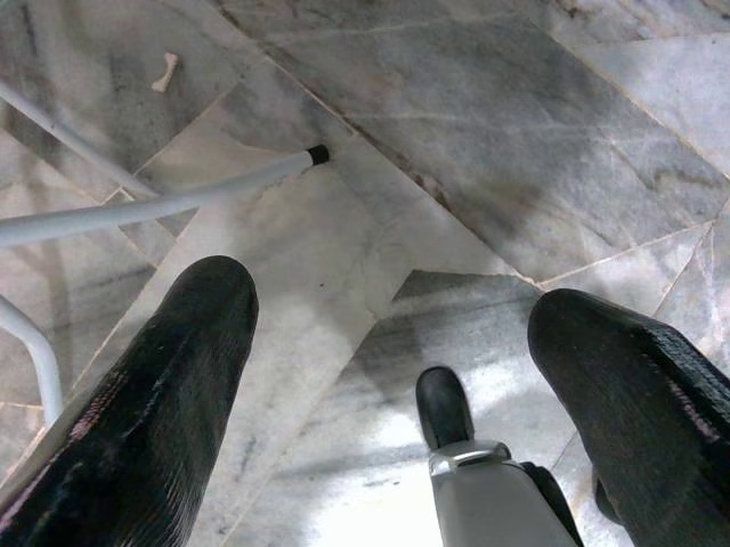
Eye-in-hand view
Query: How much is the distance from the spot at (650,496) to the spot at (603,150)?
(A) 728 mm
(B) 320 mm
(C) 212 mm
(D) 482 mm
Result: (A)
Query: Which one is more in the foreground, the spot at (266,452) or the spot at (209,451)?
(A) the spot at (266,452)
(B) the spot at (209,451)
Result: (B)
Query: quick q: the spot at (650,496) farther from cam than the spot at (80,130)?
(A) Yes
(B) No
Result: (B)
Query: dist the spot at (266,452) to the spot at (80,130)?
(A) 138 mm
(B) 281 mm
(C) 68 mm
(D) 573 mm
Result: (D)
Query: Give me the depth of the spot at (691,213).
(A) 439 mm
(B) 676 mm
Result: (B)
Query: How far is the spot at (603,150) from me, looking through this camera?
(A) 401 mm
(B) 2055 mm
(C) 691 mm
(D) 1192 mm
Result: (C)
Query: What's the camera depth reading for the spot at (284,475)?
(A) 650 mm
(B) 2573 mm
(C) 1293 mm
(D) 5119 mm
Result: (A)
